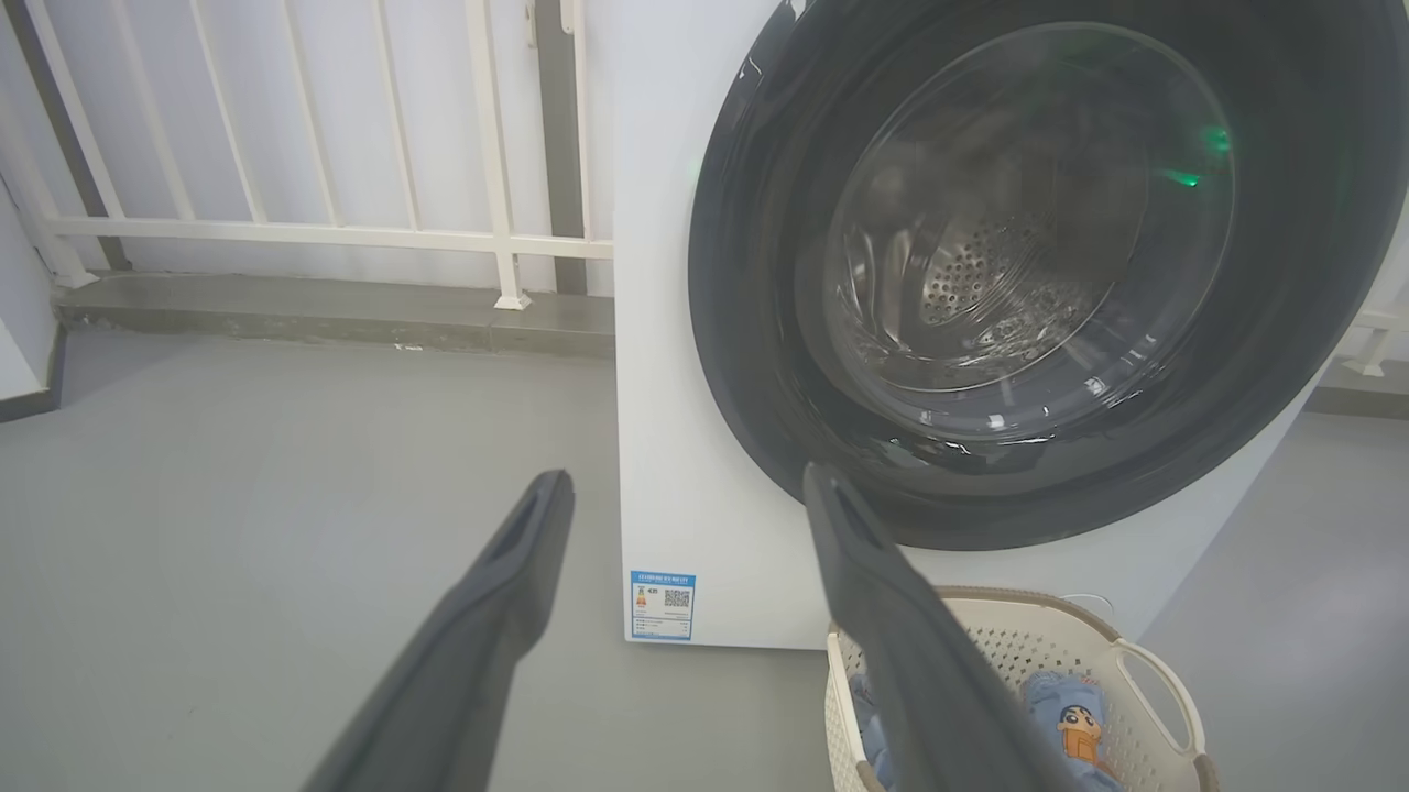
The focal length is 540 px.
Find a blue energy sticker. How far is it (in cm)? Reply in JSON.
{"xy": [663, 592], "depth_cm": 55.7}
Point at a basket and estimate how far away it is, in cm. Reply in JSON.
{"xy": [1035, 634], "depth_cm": 55.9}
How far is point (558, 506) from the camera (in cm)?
9.7
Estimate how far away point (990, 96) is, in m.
0.354
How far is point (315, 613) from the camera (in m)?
0.636
